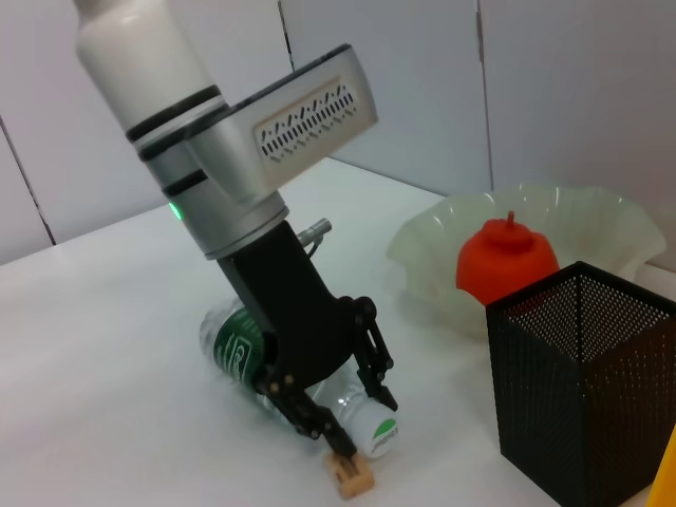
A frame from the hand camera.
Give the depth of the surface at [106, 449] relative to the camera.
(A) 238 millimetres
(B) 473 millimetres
B
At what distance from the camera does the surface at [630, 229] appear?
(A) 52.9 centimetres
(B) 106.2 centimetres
A
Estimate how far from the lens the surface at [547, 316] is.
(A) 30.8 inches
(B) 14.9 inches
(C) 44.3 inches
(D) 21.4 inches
B
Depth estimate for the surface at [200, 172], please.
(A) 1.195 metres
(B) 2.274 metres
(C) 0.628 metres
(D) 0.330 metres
D
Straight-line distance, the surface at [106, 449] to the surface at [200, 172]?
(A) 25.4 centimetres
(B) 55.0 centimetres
A
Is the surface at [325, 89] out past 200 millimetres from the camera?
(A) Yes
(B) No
A
